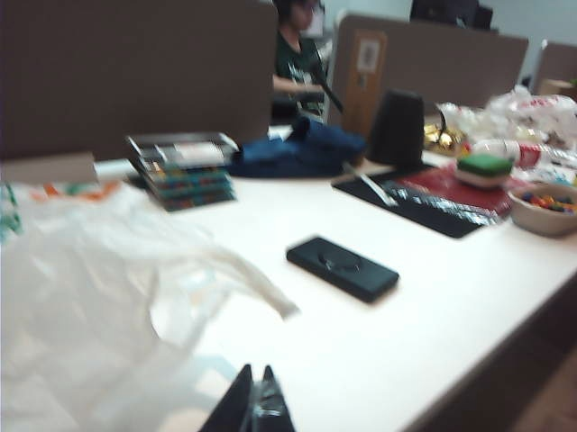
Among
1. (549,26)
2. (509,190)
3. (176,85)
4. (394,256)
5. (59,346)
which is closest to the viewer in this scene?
(59,346)

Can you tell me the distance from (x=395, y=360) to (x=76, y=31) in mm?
678

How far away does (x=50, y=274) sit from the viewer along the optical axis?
275 mm

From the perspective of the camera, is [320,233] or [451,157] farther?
[451,157]

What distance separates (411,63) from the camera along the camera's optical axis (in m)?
1.261

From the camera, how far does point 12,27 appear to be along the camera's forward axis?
0.601 metres

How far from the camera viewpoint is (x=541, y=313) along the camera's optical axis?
1.675ft

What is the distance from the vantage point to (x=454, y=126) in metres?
1.238

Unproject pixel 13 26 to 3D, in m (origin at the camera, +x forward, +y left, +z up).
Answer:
(0.602, 0.417, 0.283)

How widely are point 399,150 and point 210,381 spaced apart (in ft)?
2.581

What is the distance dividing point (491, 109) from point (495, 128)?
0.316m

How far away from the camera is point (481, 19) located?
1803mm

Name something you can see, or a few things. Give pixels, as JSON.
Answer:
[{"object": "bowl", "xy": [544, 207]}]

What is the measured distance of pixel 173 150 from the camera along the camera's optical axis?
72.4cm

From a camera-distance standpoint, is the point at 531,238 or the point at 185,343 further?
the point at 531,238

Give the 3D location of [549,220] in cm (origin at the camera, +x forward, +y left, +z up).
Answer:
(68.1, -41.9, -0.5)

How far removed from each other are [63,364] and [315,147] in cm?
65.5

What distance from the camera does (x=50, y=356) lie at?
0.265m
